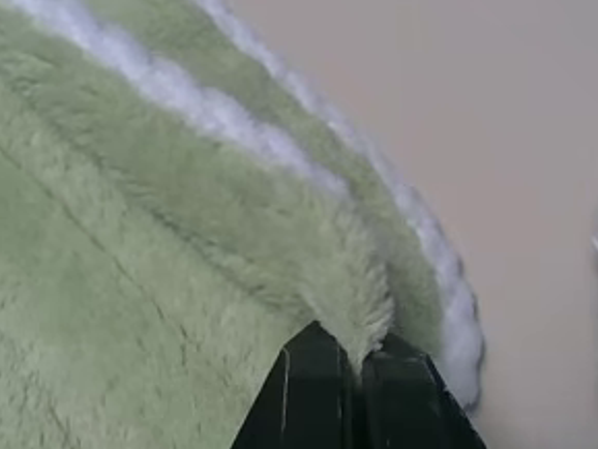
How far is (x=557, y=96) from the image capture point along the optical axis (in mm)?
185

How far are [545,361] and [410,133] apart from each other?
5.6 centimetres

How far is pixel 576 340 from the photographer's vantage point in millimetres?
152

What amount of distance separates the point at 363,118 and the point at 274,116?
1.06 inches

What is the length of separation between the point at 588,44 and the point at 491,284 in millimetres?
70

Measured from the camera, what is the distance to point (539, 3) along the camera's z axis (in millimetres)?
200

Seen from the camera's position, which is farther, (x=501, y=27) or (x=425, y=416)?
(x=501, y=27)

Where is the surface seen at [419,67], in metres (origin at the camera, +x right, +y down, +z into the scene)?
(0.027, -0.035, 0.188)

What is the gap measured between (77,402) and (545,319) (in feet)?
0.284

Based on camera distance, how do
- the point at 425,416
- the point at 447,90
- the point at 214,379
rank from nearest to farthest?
the point at 425,416 → the point at 214,379 → the point at 447,90

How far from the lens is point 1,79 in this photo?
6.45 inches

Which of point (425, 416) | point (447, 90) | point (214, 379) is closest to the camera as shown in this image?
point (425, 416)

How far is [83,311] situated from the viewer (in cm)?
14.2

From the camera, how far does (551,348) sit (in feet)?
0.495

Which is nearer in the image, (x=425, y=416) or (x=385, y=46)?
(x=425, y=416)

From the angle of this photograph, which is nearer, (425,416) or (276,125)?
(425,416)

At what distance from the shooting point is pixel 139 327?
5.50 inches

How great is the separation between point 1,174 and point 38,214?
0.039 feet

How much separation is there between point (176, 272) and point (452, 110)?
0.074 m

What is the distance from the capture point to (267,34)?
18.9 cm

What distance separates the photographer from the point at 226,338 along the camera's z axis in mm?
138

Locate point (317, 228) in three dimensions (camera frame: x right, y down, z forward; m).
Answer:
(0.003, 0.001, 0.136)

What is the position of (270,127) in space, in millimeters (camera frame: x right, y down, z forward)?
(-6, -18, 153)
